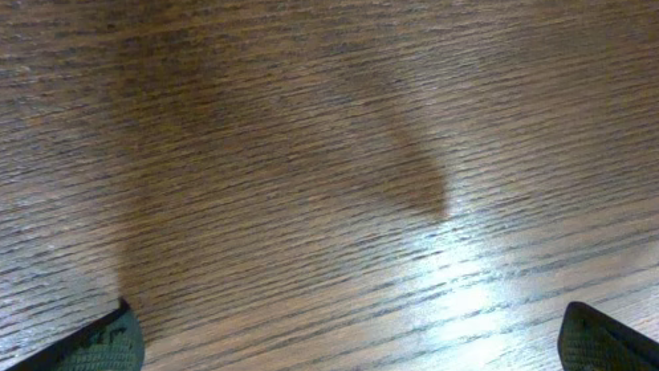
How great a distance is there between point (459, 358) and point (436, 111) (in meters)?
0.08

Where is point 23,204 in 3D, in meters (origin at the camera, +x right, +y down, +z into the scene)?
(-0.058, 0.004, 0.084)

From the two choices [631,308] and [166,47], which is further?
[631,308]

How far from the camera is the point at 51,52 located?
7.5 cm

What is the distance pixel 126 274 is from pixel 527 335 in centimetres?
11.9

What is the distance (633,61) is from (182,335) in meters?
0.13

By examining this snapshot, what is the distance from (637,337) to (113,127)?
10.2 cm

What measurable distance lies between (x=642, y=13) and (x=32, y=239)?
145 millimetres

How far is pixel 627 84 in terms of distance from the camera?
106mm

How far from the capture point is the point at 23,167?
8.2 cm

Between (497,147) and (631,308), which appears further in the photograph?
(631,308)

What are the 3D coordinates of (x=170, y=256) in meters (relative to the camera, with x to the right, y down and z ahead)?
(-0.034, 0.015, 0.095)

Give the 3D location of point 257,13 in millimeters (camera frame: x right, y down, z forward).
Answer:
(-13, -32, 80)

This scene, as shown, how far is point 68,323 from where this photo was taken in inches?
3.79

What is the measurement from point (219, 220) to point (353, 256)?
34mm

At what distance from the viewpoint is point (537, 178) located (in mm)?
111

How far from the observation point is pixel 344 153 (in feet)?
0.31

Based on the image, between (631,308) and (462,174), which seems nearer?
(462,174)

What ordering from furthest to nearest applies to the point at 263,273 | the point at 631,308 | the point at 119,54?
the point at 631,308
the point at 263,273
the point at 119,54

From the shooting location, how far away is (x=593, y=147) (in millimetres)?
112

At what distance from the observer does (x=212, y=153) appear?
0.09 m

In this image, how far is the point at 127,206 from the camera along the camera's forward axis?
8.9 cm

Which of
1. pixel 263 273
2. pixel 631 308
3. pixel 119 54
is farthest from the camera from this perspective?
pixel 631 308
